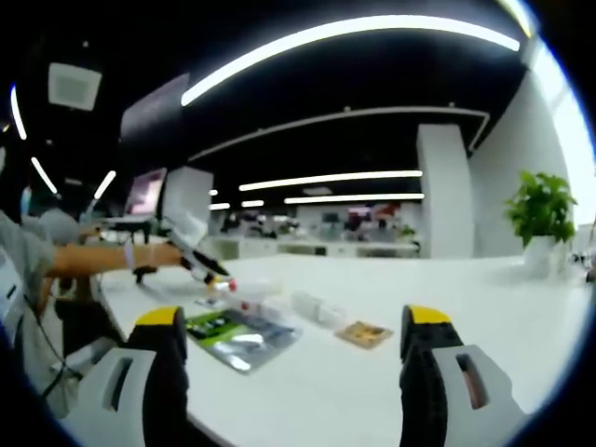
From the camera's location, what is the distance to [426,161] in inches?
89.36

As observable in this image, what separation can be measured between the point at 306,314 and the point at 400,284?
333 mm

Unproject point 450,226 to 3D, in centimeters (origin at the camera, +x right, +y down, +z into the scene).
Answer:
(209.4, 4.2, 206.5)

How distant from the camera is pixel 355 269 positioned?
75.6cm

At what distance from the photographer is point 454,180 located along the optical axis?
2049 mm

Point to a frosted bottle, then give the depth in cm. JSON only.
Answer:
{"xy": [317, 307], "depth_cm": 29.2}

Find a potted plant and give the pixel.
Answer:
(540,209)

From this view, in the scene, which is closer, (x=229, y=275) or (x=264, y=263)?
(x=229, y=275)

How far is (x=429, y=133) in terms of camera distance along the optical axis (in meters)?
2.236

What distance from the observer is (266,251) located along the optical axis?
3.128 meters

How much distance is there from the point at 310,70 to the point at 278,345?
2699 mm

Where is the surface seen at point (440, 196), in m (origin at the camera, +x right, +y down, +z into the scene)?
(1.990, -0.366, 2.165)

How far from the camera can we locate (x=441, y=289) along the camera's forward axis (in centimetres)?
39.0

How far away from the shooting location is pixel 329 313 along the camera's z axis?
27.2cm

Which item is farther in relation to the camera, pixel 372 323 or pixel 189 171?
pixel 189 171

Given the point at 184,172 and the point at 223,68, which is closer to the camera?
the point at 223,68

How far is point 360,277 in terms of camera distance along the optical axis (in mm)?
619

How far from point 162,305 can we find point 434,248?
9.283 ft

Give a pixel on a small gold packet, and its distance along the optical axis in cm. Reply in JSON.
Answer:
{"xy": [363, 333], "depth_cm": 23.1}

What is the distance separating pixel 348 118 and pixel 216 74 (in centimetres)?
209.5
